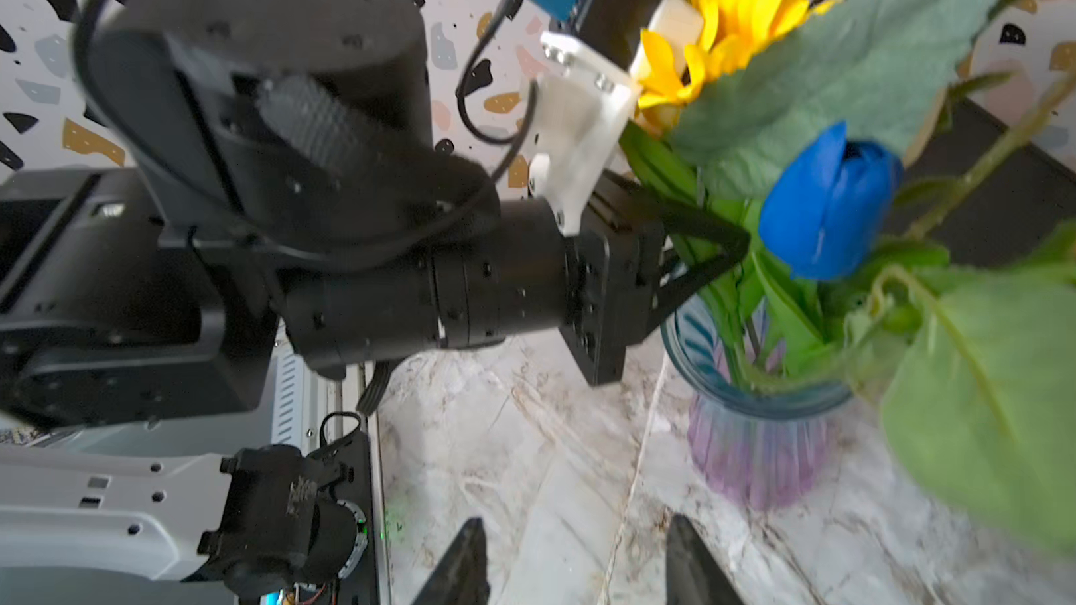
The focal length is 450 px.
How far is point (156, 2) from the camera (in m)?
0.10
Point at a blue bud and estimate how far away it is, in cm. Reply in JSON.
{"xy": [826, 204], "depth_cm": 12.9}
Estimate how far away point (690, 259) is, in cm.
22.9
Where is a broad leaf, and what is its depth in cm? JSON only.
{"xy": [862, 66], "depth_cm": 13.8}
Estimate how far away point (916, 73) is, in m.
0.13
